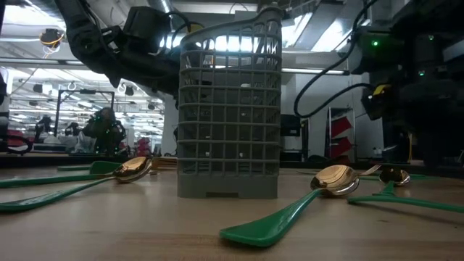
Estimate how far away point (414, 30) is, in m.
0.390
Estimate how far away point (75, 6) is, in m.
0.399
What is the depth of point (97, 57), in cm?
39.0
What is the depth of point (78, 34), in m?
0.384
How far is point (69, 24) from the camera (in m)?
0.394
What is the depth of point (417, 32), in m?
0.396
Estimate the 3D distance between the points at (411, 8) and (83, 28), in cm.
52.5
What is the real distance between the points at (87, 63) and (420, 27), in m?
0.543
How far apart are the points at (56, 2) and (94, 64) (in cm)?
12.3
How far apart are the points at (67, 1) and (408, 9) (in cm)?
56.0
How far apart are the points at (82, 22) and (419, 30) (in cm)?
55.8
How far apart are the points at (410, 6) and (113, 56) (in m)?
0.498
